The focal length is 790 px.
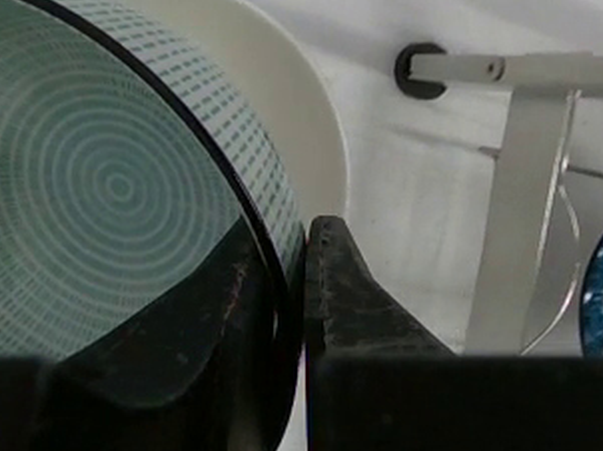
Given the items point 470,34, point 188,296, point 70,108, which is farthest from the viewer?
point 470,34

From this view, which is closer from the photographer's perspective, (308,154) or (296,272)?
(296,272)

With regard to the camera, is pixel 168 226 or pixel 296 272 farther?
pixel 168 226

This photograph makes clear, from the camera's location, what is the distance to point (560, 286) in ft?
1.180

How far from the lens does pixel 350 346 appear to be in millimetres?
85

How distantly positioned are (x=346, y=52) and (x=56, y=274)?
16.2cm

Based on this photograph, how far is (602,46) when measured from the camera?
34.7cm

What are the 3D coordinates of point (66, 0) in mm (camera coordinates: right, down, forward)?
(-35, -33, 115)

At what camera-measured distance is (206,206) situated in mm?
154

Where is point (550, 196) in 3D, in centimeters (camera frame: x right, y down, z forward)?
(8.1, -1.0, 25.4)

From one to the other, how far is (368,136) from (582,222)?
0.119 meters

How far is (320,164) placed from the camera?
286mm

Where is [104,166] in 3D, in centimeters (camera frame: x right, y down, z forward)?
(-4.1, -1.2, 16.4)

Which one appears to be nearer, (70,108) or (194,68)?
(194,68)

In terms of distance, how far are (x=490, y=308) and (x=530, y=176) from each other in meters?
0.048

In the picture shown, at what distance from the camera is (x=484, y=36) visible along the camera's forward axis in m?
0.321

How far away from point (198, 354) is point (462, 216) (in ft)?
0.859

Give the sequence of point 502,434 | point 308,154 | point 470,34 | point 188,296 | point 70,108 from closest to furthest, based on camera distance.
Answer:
point 502,434
point 188,296
point 70,108
point 308,154
point 470,34

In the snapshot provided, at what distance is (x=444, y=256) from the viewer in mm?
333

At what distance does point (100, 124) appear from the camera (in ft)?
0.515

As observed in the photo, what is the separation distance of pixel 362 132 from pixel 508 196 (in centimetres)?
6.5

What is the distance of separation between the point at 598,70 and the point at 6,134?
0.511 ft

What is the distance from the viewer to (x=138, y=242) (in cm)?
16.9
